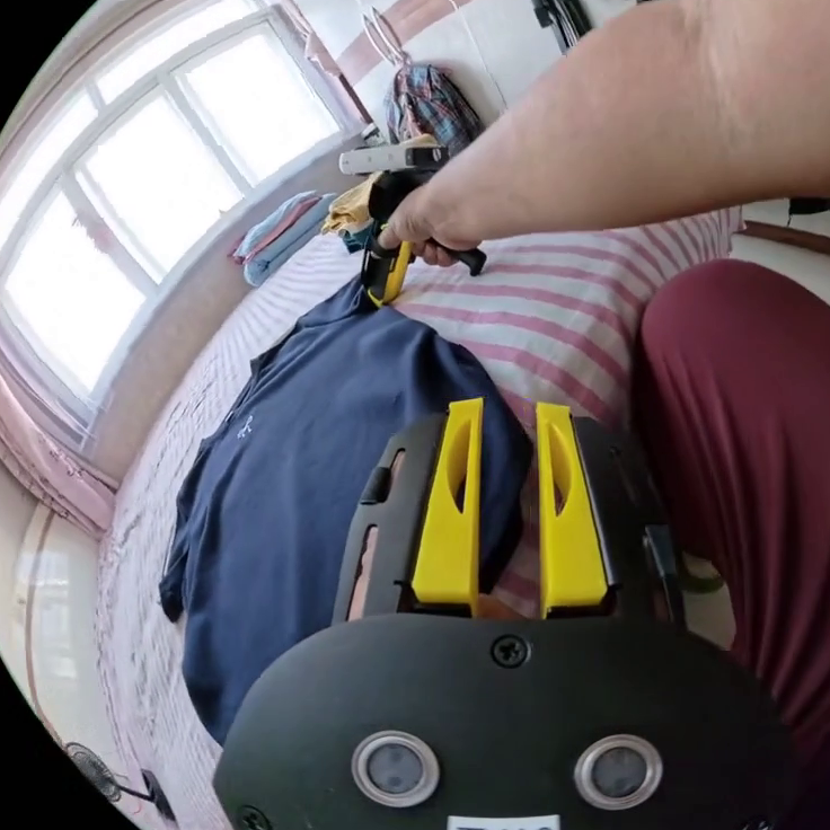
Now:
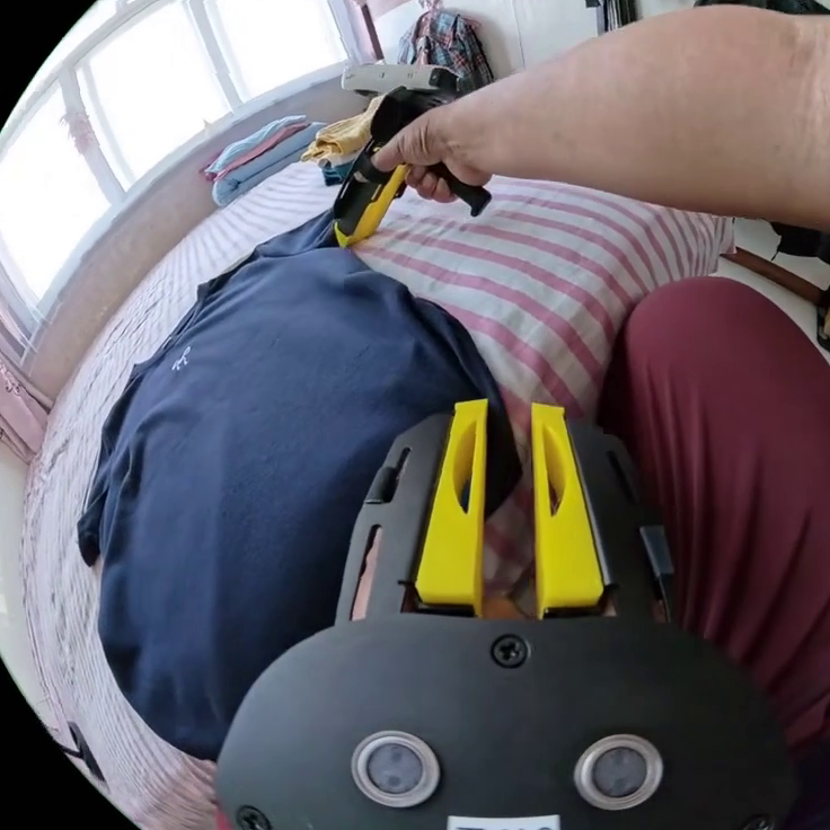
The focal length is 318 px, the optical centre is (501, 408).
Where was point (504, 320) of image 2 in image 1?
[526, 347]
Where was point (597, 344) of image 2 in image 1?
[616, 349]
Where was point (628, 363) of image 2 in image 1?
[648, 360]
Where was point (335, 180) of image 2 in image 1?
[356, 247]
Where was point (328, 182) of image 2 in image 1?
[350, 249]
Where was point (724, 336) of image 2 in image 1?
[729, 314]
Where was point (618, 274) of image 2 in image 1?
[625, 279]
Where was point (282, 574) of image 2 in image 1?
hidden
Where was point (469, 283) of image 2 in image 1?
[491, 319]
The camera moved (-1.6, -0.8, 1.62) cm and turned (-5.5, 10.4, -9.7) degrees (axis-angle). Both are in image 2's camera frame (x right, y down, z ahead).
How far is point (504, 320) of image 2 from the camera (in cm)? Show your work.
Same point in image 1: (526, 347)
Lens distortion: small
Corrected for the turn = (526, 347) rotated by (5.5, -10.4, 9.7) degrees = (481, 315)
Shift in x = 481 - 504 = -23 px
Pixels from centre = 481 - 501 = -20 px
Depth = (focal length * move right - pixels from centre * move ahead) / shift = (318 * (-1.6) - (-20) * 1.62) / (-23) = (-508.8 - (-32.4)) / (-23) = -476.4 / (-23) = 20.7 cm
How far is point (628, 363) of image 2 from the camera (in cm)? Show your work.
Same point in image 1: (648, 360)
Lens distortion: too large to triangulate
Depth by eye ≈ 20.5 cm
